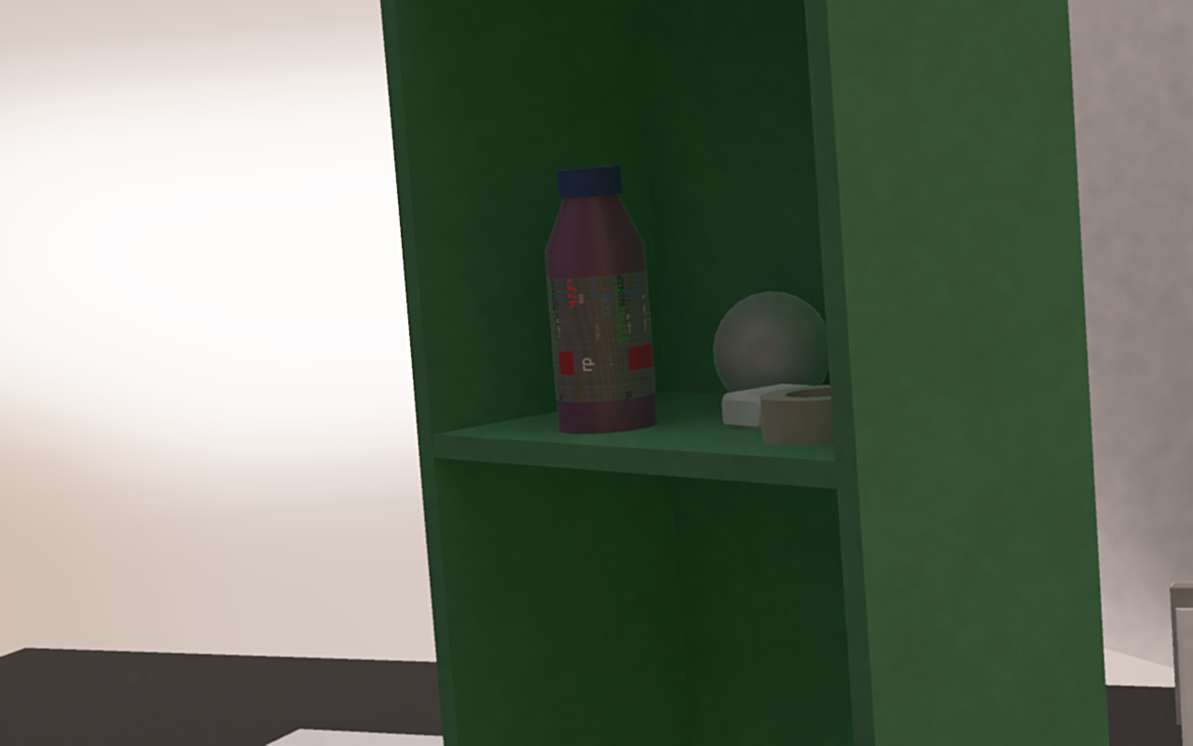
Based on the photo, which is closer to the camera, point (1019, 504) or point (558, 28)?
point (1019, 504)

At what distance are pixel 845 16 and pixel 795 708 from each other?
1.367 ft

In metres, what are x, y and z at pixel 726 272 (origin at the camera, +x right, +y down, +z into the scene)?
(0.067, -0.051, 1.193)

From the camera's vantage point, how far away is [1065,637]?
40.65 inches

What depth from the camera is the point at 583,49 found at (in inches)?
46.88

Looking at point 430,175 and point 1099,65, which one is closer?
point 430,175

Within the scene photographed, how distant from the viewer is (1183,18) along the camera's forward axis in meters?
5.568

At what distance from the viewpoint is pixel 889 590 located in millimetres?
948

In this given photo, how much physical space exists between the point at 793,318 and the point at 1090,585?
18.3cm

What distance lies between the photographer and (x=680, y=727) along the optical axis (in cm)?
125.0

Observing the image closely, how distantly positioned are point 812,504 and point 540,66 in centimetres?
25.8

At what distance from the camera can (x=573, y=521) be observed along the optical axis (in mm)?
1193

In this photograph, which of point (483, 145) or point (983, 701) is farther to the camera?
point (483, 145)

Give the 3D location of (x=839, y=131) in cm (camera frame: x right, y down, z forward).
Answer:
(9.6, -9.5, 92.1)

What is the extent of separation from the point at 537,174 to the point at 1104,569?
5.164 m

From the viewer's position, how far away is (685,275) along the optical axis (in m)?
1.215

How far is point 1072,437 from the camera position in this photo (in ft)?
3.387
